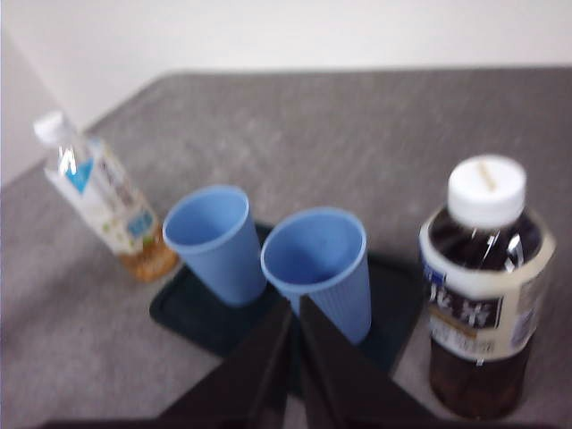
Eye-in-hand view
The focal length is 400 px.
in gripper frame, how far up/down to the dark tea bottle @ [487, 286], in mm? Down by 26mm
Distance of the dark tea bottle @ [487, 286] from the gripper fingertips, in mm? About 108mm
